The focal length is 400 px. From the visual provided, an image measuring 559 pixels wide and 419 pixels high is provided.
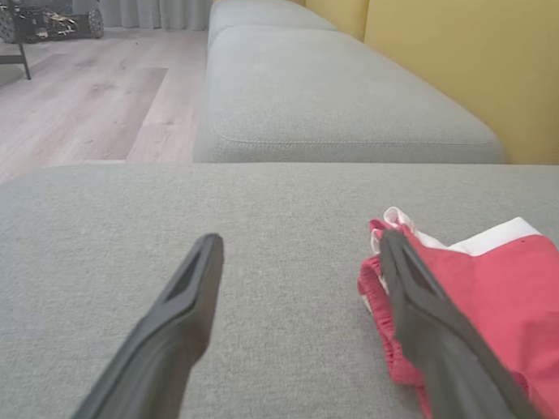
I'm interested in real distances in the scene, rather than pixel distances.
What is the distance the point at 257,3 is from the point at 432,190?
7.286 feet

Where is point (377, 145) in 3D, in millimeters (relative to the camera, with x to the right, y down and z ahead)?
(165, -108, 661)

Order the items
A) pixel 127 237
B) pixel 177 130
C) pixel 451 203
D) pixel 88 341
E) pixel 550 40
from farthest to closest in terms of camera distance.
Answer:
pixel 177 130, pixel 550 40, pixel 451 203, pixel 127 237, pixel 88 341

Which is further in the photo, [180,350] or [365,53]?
[365,53]

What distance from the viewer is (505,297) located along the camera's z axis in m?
0.234

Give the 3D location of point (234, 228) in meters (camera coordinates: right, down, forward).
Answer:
(-0.040, 0.016, 0.355)

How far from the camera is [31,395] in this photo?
0.223 m

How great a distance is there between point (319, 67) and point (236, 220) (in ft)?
2.257

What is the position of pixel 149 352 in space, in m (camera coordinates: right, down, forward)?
(-0.023, 0.025, 0.070)

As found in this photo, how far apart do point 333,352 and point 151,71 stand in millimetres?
2296

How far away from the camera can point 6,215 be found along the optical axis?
15.12 inches

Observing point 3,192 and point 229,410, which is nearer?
point 229,410

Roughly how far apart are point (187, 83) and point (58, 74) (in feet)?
2.229

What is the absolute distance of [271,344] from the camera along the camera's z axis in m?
0.251

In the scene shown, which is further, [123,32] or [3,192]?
[123,32]

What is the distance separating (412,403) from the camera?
221 millimetres

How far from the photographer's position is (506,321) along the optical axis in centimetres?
21.2

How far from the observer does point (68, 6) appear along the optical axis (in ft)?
9.381

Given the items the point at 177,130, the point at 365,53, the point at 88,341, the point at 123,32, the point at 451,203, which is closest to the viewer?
the point at 88,341

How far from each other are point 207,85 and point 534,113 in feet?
2.278

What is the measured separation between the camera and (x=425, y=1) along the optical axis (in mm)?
1087

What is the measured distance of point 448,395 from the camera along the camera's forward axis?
0.219 ft

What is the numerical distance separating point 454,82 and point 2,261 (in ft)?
3.147
